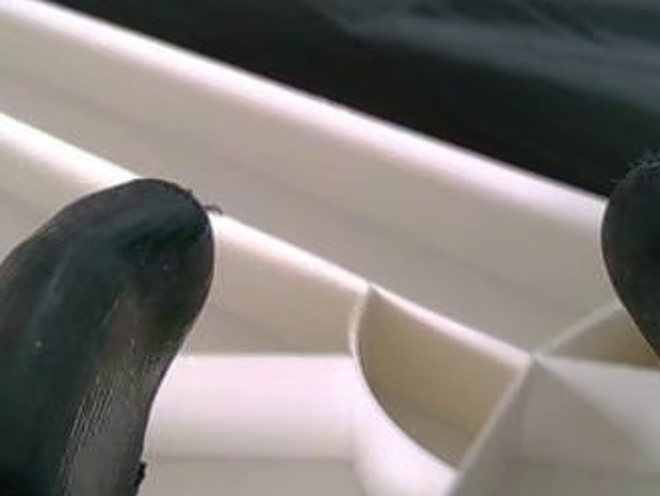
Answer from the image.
Is it more than 4 centimeters from the camera to the spot at (113, 217)? Yes or no?
yes
What distance is there between the spot at (169, 209) and the spot at (642, 197)?
5.3 centimeters
What is the distance between the camera and the spot at (61, 378)?
6.4 centimeters
